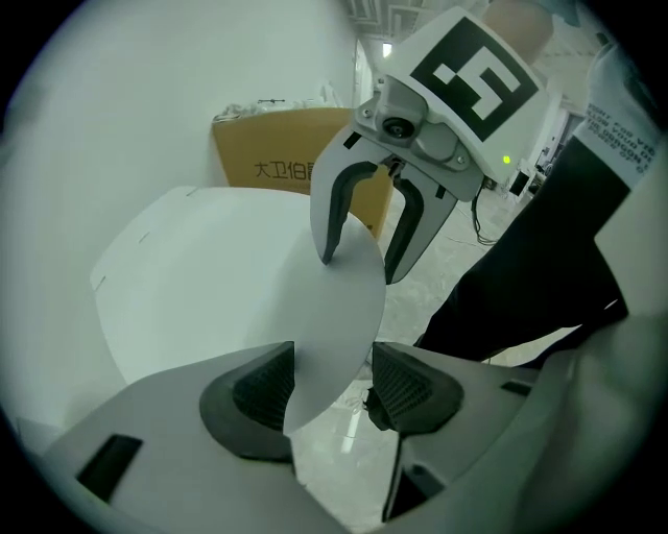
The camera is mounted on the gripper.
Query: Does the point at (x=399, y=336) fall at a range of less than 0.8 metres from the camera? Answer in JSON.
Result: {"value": true}
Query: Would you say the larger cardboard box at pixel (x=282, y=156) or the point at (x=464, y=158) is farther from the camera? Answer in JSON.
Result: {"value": "larger cardboard box at pixel (x=282, y=156)"}
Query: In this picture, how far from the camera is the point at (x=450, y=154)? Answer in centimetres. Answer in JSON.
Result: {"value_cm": 7.4}
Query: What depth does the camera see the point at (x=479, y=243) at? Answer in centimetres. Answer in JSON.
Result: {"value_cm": 101.2}
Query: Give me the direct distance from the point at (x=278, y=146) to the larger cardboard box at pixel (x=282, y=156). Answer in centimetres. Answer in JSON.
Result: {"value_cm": 4.4}
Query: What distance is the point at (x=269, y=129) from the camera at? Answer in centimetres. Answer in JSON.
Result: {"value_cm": 45.6}
